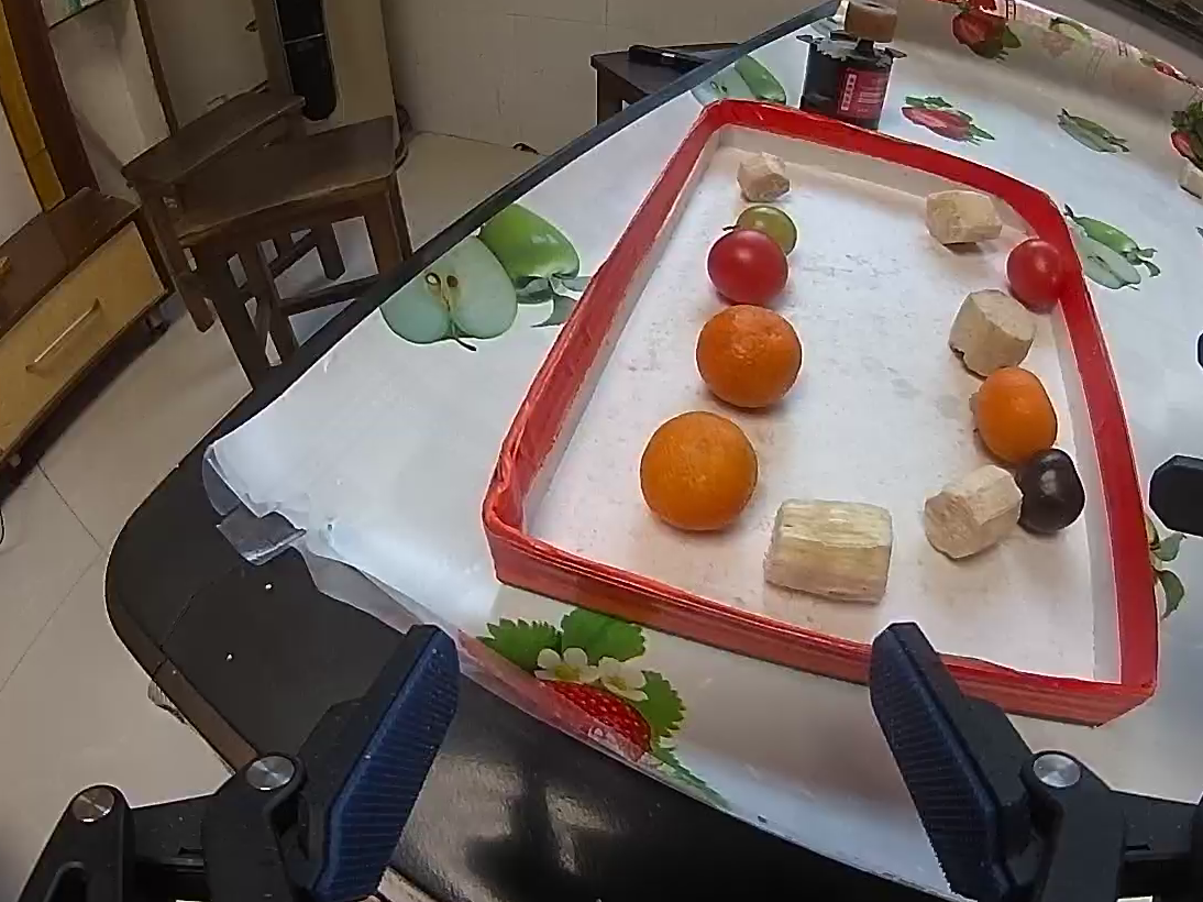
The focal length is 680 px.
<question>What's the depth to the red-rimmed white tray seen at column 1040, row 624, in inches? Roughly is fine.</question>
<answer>I'd say 8 inches.</answer>
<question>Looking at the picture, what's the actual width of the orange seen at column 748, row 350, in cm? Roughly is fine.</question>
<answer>I'd estimate 4 centimeters.</answer>
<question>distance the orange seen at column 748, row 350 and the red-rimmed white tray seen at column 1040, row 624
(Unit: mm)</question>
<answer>About 135 millimeters, straight-line.</answer>
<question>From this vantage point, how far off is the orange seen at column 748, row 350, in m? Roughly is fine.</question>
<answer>About 0.22 meters from the camera.</answer>
